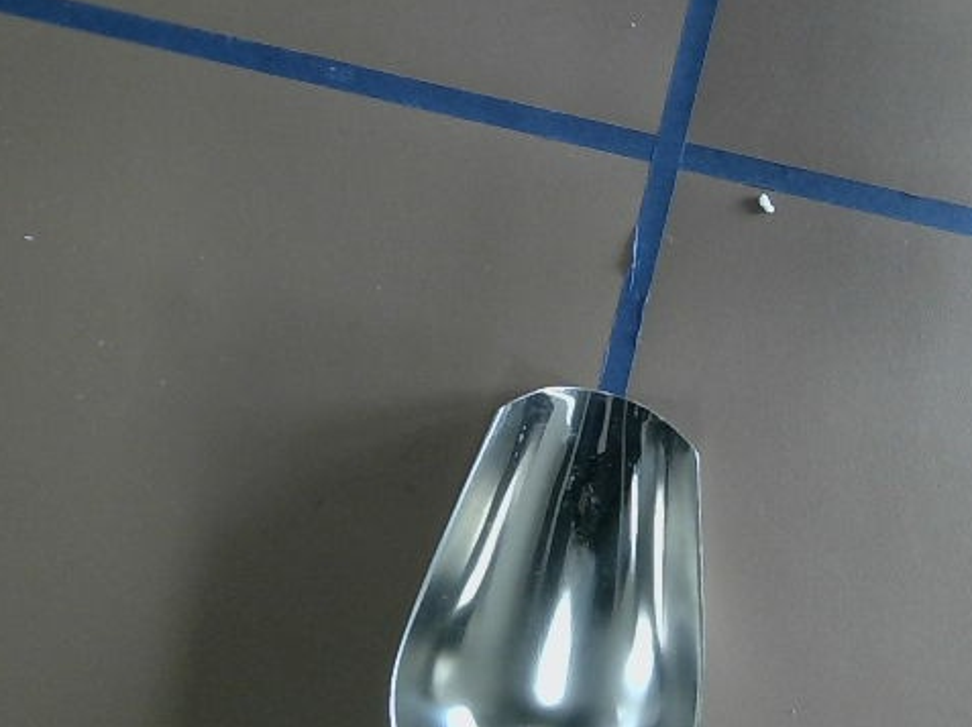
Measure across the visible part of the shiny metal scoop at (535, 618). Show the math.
True size ≈ 9.6 cm
Edge pixels: (426, 582), (699, 673)
Size in the image = √((699 - 426)² + (673 - 582)²) = 288 px
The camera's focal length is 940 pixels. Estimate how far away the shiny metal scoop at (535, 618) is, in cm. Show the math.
Distance from the camera = focal length · true size / size in the image = 940 · 9.6 / 288 = 31.3 cm
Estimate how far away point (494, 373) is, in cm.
33.8
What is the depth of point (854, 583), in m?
0.340
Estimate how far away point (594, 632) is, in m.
0.316
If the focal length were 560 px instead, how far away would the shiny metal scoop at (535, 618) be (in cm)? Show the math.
Distance from the camera = focal length · true size / size in the image = 560 · 9.6 / 288 = 18.7 cm
